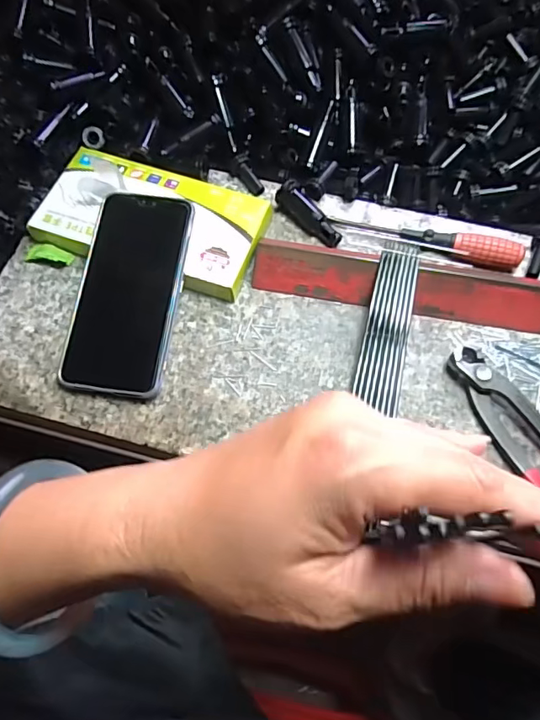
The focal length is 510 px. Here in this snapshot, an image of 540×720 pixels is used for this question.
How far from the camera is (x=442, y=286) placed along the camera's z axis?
0.394 meters

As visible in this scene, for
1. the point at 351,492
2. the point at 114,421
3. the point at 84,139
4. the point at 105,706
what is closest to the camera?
the point at 351,492

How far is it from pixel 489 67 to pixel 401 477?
1.464ft

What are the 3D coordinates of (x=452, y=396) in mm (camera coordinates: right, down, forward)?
(133, 27, 374)

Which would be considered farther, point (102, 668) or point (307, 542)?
point (102, 668)

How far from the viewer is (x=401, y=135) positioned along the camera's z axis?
45.5 cm

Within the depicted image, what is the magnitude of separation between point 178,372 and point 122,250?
0.101m

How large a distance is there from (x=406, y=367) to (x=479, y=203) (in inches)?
6.94

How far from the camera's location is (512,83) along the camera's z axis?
1.477 feet

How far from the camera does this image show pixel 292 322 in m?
0.400

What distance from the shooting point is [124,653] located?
1.383 feet

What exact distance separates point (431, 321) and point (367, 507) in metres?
0.293

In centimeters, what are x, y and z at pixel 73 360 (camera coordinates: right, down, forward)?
(-14.2, 0.0, 37.3)

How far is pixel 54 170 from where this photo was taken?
437 mm

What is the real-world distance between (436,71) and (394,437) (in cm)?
43.6

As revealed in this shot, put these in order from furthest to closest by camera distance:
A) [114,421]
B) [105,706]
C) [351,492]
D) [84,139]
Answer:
[84,139] > [105,706] > [114,421] > [351,492]

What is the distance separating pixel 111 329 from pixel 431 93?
0.346 metres

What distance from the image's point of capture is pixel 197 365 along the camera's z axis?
0.384 meters

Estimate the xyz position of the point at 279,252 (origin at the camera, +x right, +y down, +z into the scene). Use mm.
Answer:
(8, -83, 400)

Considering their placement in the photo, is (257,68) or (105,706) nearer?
(105,706)

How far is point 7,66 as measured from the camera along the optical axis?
17.61 inches

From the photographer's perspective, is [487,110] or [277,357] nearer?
[277,357]

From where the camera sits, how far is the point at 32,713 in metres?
0.389
